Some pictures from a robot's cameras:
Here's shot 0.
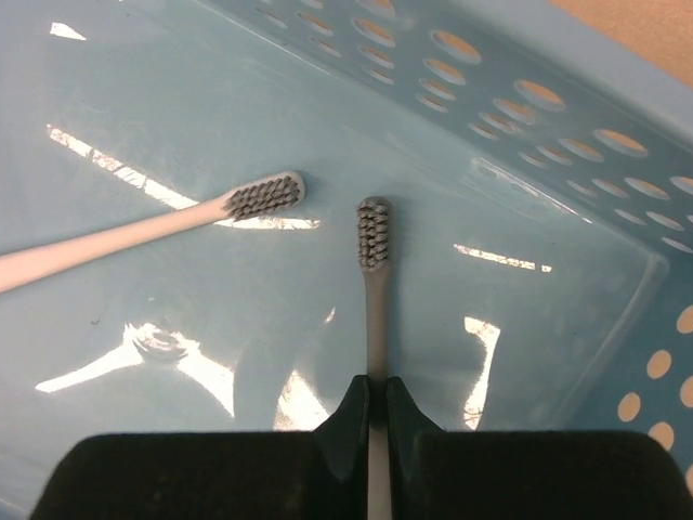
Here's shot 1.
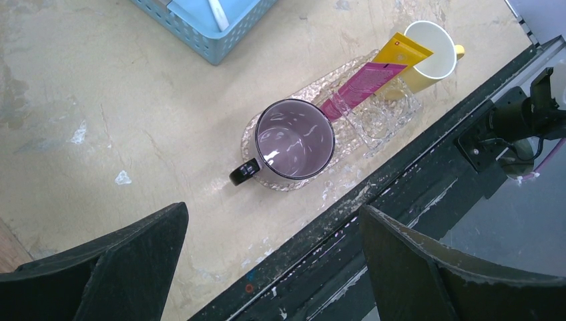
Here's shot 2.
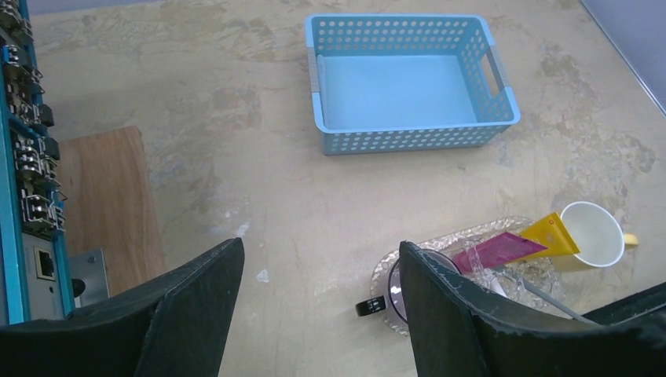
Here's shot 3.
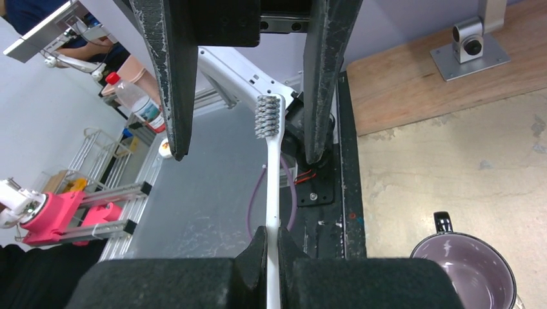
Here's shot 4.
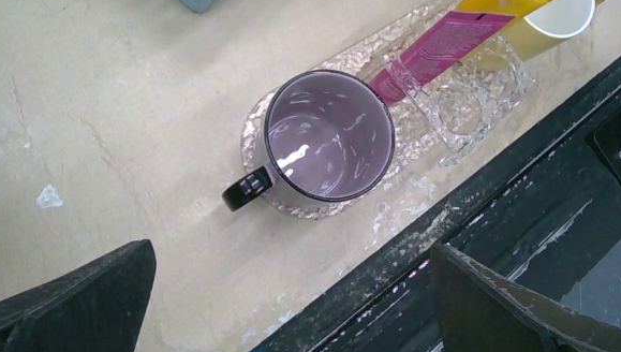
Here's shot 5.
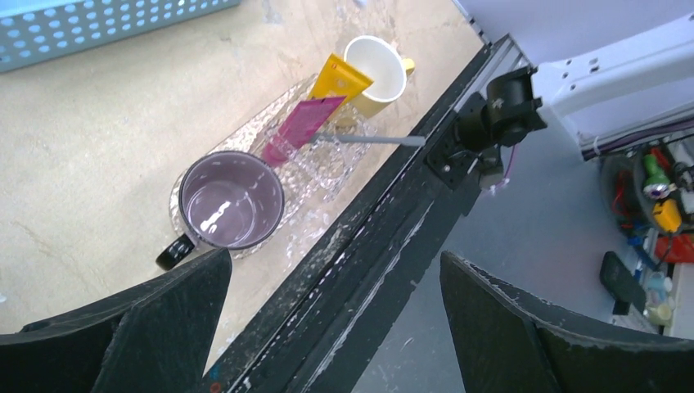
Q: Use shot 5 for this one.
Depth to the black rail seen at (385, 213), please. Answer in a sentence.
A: The black rail seen at (385, 213) has a depth from the camera of 48.6 centimetres.
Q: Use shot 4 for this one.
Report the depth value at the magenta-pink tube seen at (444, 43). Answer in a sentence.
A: The magenta-pink tube seen at (444, 43) sits 29.4 centimetres from the camera.
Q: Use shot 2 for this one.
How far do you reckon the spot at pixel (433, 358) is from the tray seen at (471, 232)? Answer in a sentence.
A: The distance separating the spot at pixel (433, 358) and the tray seen at (471, 232) is roughly 44.1 centimetres.
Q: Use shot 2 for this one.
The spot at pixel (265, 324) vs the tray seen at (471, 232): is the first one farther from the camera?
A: Nope
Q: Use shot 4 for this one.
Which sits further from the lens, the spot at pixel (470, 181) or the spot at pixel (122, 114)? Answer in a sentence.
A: Out of the spot at pixel (122, 114) and the spot at pixel (470, 181), the one further from the camera is the spot at pixel (470, 181).
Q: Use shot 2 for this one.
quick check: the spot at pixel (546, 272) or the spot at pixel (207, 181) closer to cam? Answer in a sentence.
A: In the comparison between the spot at pixel (546, 272) and the spot at pixel (207, 181), the closer to the camera is the spot at pixel (546, 272).
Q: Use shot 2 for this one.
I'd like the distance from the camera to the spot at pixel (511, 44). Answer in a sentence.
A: The camera sees the spot at pixel (511, 44) at a depth of 65.2 centimetres.
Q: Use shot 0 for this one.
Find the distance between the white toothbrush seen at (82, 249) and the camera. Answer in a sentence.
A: The distance from the camera to the white toothbrush seen at (82, 249) is 15.3 centimetres.
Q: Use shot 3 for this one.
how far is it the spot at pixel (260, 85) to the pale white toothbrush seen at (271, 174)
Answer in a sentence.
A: The vector from the spot at pixel (260, 85) to the pale white toothbrush seen at (271, 174) has a length of 30.8 centimetres.
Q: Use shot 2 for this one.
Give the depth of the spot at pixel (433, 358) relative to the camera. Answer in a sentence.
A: The distance from the camera to the spot at pixel (433, 358) is 9.4 centimetres.
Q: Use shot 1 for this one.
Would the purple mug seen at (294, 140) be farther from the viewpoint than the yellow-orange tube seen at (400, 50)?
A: Yep
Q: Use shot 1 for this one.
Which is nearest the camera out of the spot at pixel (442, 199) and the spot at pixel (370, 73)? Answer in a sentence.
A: Of the spot at pixel (442, 199) and the spot at pixel (370, 73), the shallower in depth is the spot at pixel (370, 73).
